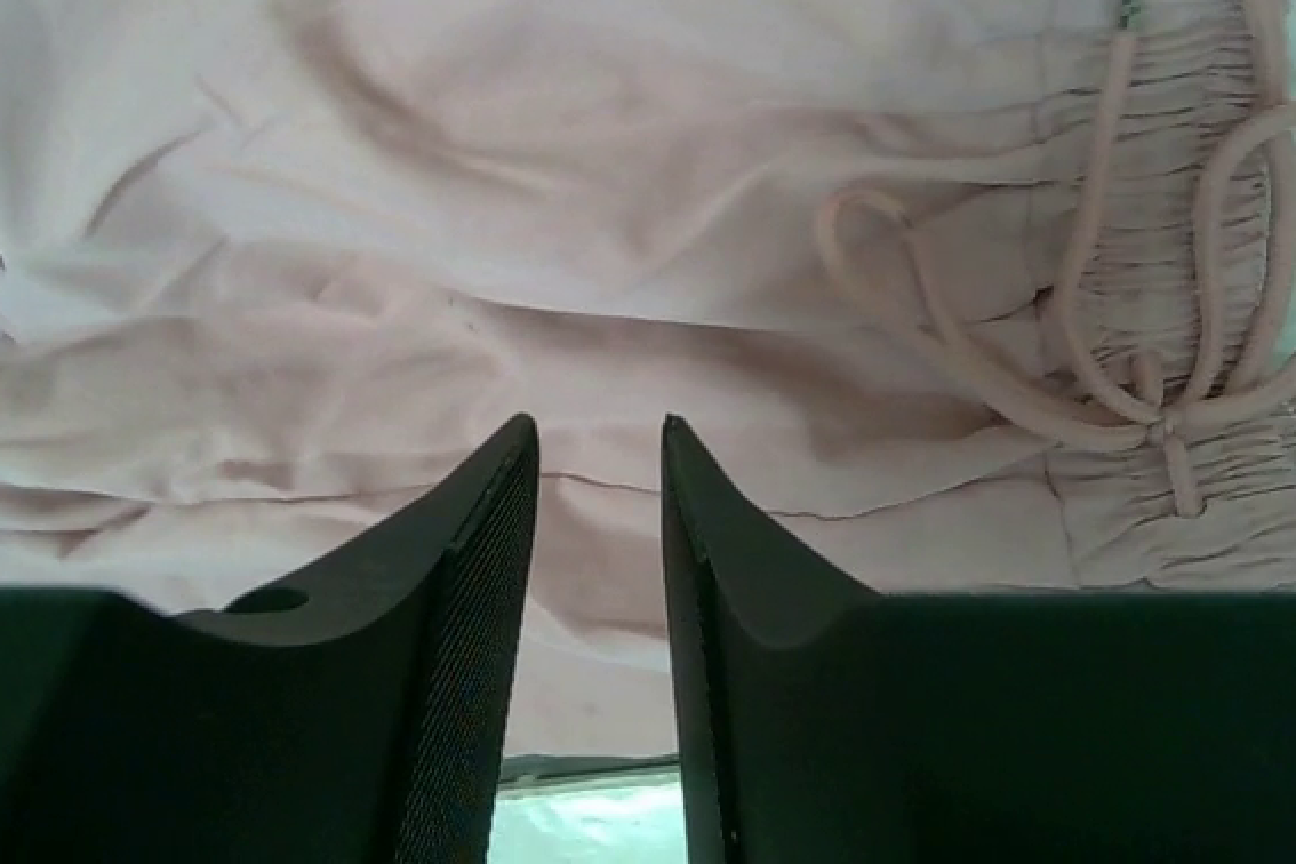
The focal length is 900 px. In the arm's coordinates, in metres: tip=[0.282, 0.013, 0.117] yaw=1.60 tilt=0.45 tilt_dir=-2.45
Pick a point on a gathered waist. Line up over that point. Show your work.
Gathered waist: at (1182, 154)
Where the gripper would land: (690, 258)
Error right in the image ≈ 0.098 m
Error up in the image ≈ 0.029 m
Image right, in the arm's axes = (cos(yaw), sin(yaw)) = (cos(1.60), sin(1.60)) = (-0.029, 1.000)
Image up, in the arm's axes = (-sin(yaw), cos(yaw)) = (-1.000, -0.029)
Move = error right × image right + error up × image up = 0.098 × (-0.029, 1.000) + 0.029 × (-1.000, -0.029) = (-0.032, 0.097) m
Goal = tip + move = (0.282, 0.013) + (-0.032, 0.097) = (0.250, 0.110) m
Length of the move = √((-0.032)² + 0.097²) = 0.102 m
Lined up before moving (within 0.02 m)? 0.102 ≥ 0.02, so no
